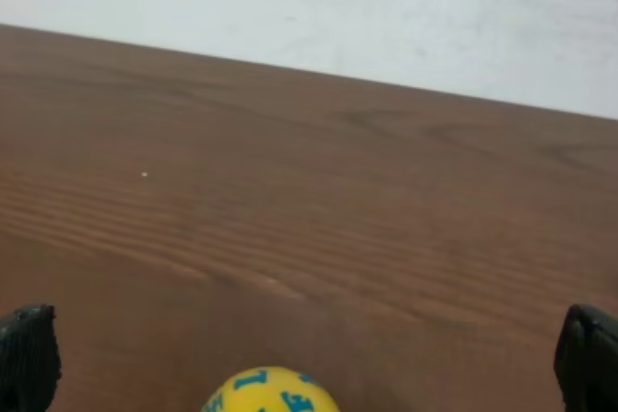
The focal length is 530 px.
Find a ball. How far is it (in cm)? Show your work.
Location: (270, 403)
Edge pixels: (207, 402), (334, 402)
Span in pixels = 334 - 207 = 127 px
Real span ≈ 5.0 cm
Distance = focal length · real span / span in pixels = 530 · 5.0 / 127 = 20.9 cm
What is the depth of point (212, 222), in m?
0.377
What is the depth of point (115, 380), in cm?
26.5
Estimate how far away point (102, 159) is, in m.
0.431
